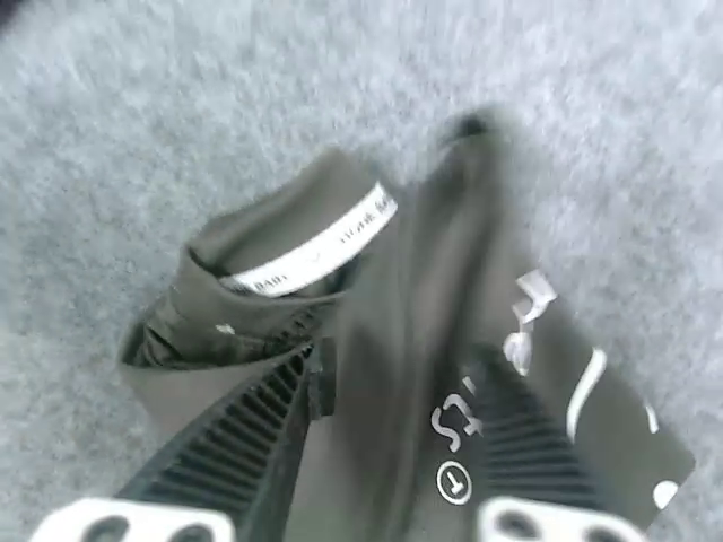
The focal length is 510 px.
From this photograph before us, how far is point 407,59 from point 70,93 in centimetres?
11.4

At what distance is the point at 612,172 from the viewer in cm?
18.6

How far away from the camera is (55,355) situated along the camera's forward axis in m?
0.174

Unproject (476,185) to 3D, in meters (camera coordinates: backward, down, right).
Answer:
(-0.171, -0.029, 0.035)

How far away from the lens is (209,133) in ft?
0.574

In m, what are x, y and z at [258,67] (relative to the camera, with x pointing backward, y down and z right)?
(-0.175, -0.070, -0.039)

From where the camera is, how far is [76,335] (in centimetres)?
17.4

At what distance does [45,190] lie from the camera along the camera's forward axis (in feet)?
0.563

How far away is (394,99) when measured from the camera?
0.179m

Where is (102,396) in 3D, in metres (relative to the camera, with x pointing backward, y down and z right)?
(-0.175, 0.043, -0.093)

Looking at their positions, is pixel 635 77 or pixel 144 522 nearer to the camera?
pixel 144 522

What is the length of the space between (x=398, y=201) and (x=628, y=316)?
96 mm

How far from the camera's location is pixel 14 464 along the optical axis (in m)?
0.174

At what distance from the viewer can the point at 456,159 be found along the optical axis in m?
0.178

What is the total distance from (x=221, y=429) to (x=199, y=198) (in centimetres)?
10.3

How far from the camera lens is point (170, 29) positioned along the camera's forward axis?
172 millimetres

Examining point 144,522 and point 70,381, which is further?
point 70,381

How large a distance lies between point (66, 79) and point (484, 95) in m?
0.142

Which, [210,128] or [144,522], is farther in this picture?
[210,128]

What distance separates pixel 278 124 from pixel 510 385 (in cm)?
11.9
